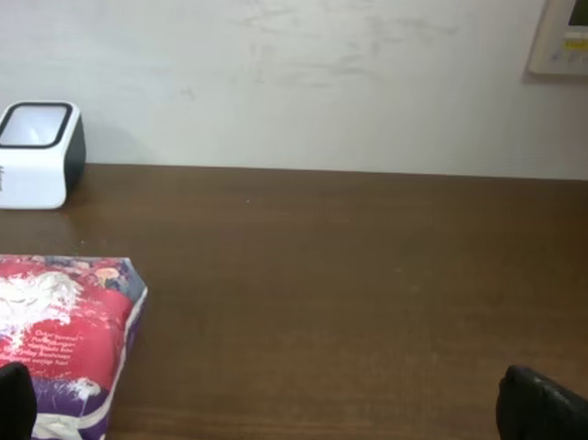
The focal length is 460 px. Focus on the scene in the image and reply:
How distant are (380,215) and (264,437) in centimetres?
31.4

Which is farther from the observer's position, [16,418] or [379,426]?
[379,426]

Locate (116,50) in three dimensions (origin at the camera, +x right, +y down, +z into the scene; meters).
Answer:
(-0.216, -0.207, 0.546)

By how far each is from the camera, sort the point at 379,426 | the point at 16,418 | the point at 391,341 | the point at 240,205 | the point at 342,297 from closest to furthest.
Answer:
1. the point at 16,418
2. the point at 379,426
3. the point at 391,341
4. the point at 342,297
5. the point at 240,205

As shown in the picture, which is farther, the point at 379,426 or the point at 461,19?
the point at 461,19

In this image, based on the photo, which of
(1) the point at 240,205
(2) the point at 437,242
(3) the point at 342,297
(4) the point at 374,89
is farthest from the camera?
(4) the point at 374,89

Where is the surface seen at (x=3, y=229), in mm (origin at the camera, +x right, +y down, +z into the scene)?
(-298, 10, 450)

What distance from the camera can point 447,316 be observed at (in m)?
0.385

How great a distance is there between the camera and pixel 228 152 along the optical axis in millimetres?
619

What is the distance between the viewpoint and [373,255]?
1.500ft

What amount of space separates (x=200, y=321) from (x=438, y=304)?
0.199m

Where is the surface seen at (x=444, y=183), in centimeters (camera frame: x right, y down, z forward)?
(19.9, -4.9, 62.7)

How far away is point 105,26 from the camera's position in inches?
20.93

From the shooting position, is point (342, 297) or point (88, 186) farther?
point (88, 186)

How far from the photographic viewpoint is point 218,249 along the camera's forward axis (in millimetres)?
447

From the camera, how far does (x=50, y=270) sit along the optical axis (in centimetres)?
29.4

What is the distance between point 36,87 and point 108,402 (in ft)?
1.549

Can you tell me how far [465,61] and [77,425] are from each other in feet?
1.855

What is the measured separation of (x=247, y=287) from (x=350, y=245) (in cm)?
12.7

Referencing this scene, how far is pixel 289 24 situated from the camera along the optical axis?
0.546 metres

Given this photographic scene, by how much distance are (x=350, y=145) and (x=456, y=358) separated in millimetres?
350

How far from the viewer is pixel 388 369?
0.327 m

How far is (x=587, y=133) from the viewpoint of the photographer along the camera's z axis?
640 mm
